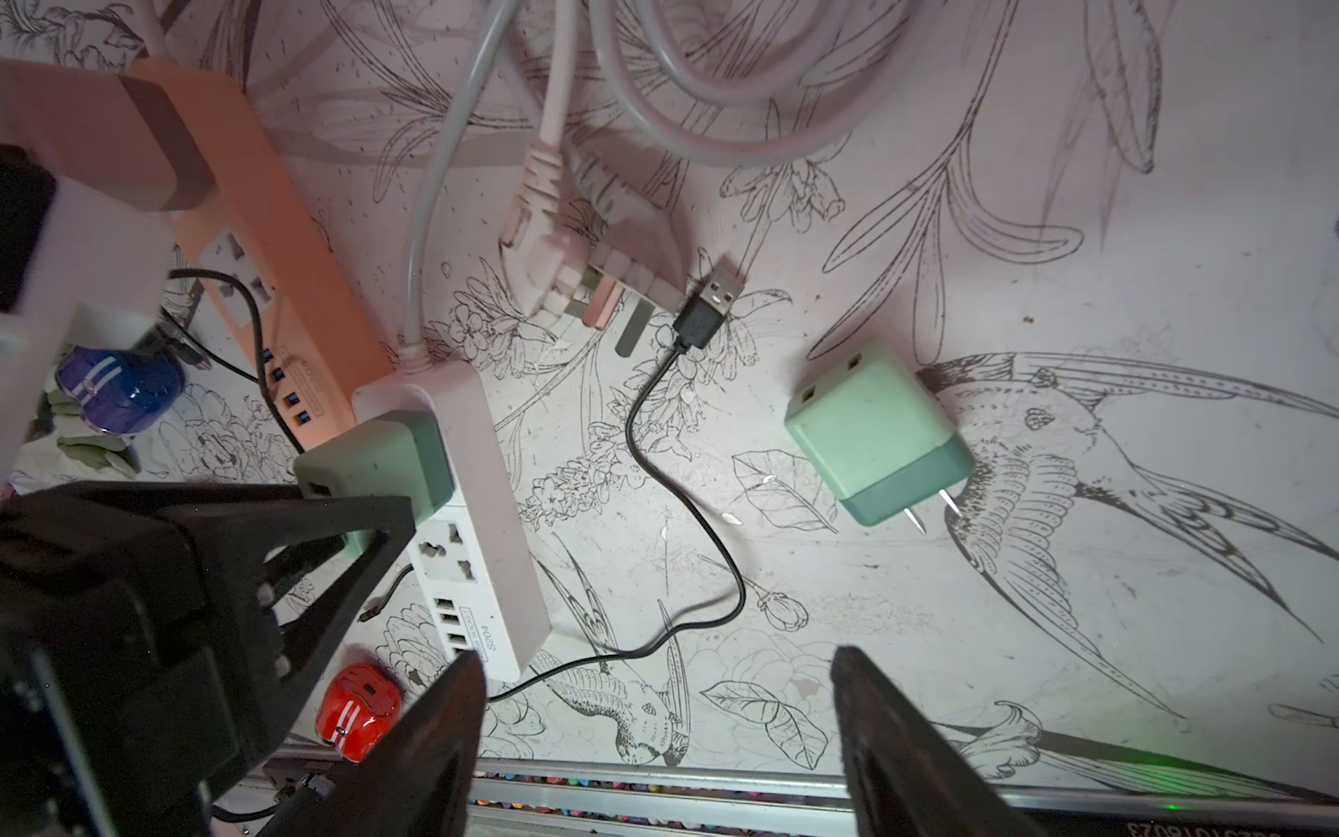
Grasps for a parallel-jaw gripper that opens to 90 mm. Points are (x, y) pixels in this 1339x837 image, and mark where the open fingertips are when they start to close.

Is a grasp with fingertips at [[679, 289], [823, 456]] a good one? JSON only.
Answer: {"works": false, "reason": "finger_hits_object"}

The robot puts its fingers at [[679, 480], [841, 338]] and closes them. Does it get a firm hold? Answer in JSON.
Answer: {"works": false, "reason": "finger_hits_object"}

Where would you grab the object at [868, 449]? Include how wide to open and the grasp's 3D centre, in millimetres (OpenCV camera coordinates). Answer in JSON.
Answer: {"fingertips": [[797, 469], [961, 364]], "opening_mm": 64, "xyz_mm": [77, 4, 168]}

